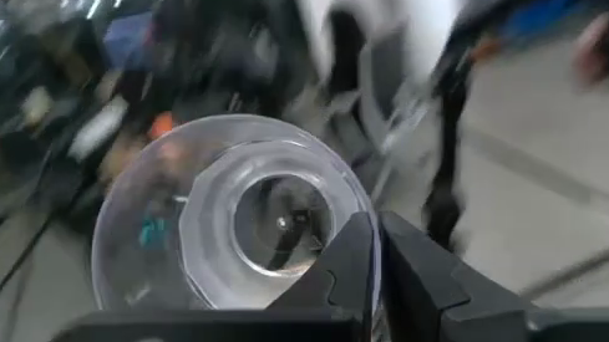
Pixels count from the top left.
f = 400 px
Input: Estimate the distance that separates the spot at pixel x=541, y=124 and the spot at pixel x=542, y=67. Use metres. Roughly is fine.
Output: approx. 1.38 m
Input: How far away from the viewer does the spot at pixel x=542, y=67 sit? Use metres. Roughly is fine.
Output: approx. 3.93 m
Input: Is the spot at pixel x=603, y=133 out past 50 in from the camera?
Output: yep
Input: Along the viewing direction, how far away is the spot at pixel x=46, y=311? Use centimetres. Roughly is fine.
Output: approx. 254 cm
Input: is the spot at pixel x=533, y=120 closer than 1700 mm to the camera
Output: nope
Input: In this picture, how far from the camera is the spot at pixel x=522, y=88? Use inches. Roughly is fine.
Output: approx. 143 in
